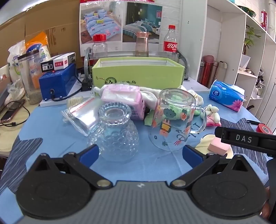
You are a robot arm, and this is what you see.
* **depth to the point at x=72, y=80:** 43.0 cm
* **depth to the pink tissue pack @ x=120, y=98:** 21.4 cm
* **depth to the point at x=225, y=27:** 55.8 cm
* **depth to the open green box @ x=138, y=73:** 35.5 cm
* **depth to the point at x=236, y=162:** 7.0 cm
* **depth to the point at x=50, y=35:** 41.2 cm
